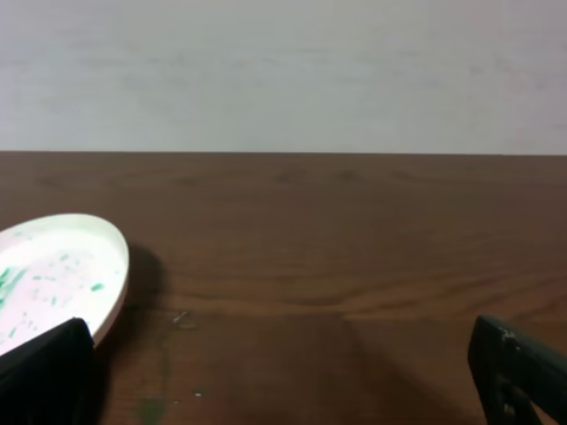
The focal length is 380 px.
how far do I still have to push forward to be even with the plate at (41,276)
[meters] Roughly 0.201 m.
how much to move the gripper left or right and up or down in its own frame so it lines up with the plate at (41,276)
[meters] Go 0.200 m to the left and 0.116 m down.
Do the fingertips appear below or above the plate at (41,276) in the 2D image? The fingertips appear below the plate at (41,276) in the 2D image.
